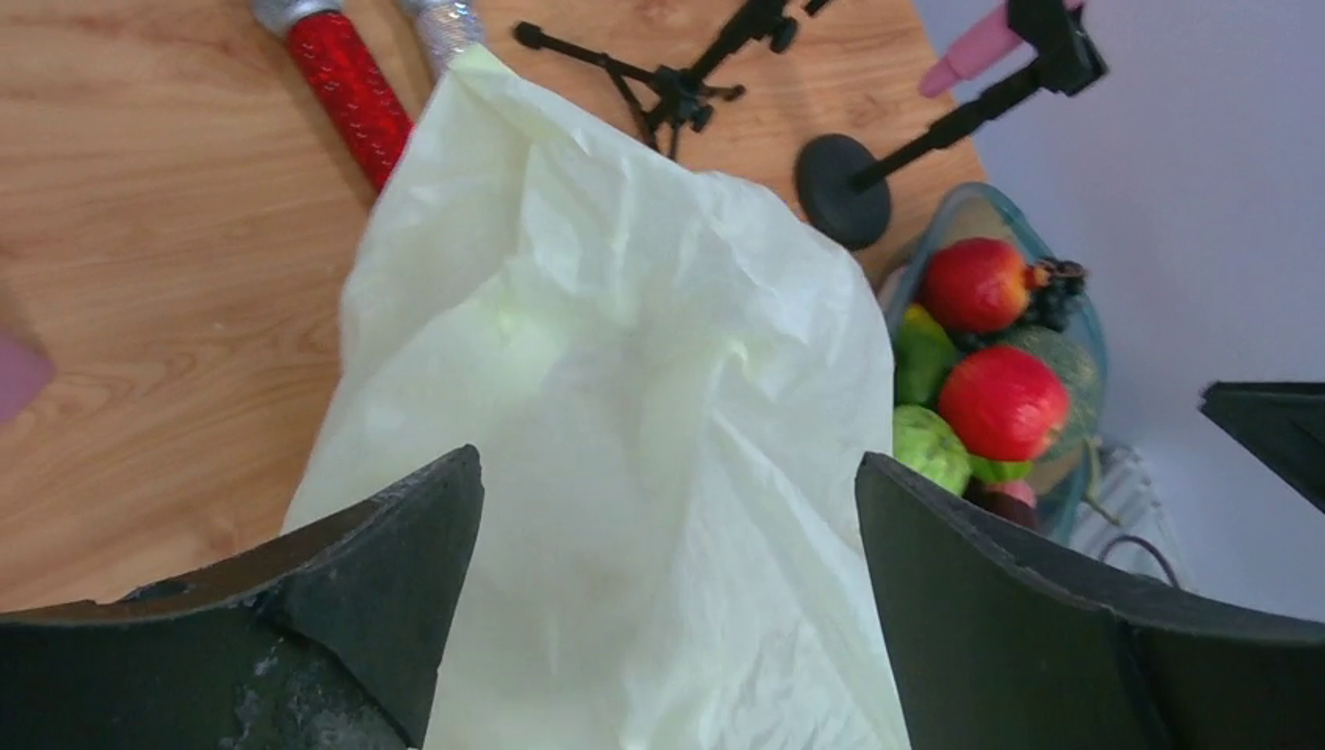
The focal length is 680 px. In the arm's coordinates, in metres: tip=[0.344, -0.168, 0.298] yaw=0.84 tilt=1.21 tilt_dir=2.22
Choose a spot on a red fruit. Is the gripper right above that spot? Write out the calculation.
Red fruit: pixel (1005, 402)
Going straight down, the gripper lands at: (448, 524)
Error right in the picture ≈ 0.315 m
Error up in the picture ≈ 0.083 m
Picture right, in the arm's axes = (cos(yaw), sin(yaw)) = (cos(0.84), sin(0.84)) = (0.667, 0.745)
Picture up, in the arm's axes = (-sin(yaw), cos(yaw)) = (-0.745, 0.667)
Move = error right × picture right + error up × picture up = 0.315 × (0.667, 0.745) + 0.083 × (-0.745, 0.667) = (0.148, 0.290) m
Target = tip + move = (0.344, -0.168) + (0.148, 0.290) = (0.492, 0.122) m
Length of the move = √(0.148² + 0.290²) = 0.326 m
Lined up (within 0.02 m)? 0.326 ≥ 0.02, so no
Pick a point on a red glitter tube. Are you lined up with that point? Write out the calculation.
Red glitter tube: pixel (324, 42)
Going straight down, the gripper lands at: (448, 524)
Error right in the picture ≈ -0.102 m
Error up in the picture ≈ 0.256 m
Picture right, in the arm's axes = (cos(yaw), sin(yaw)) = (cos(0.84), sin(0.84)) = (0.667, 0.745)
Picture up, in the arm's axes = (-sin(yaw), cos(yaw)) = (-0.745, 0.667)
Move = error right × picture right + error up × picture up = -0.102 × (0.667, 0.745) + 0.256 × (-0.745, 0.667) = (-0.259, 0.095) m
Target = tip + move = (0.344, -0.168) + (-0.259, 0.095) = (0.085, -0.073) m
Length of the move = √((-0.259)² + 0.095²) = 0.276 m
Lined up (within 0.02 m)? 0.276 ≥ 0.02, so no
